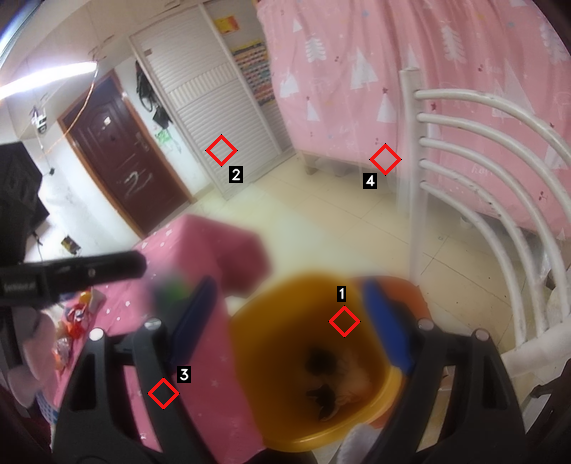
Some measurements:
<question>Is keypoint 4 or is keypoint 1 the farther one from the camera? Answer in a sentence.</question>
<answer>The more distant is keypoint 4.</answer>
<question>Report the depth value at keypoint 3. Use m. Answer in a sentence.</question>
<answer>It's 0.04 m away.</answer>
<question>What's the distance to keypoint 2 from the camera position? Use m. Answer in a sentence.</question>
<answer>Its depth is about 1.96 m.</answer>
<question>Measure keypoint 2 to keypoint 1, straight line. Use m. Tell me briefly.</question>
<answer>1.97 m or so.</answer>
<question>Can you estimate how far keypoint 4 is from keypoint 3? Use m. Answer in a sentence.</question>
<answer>It comes to 1.18 m.</answer>
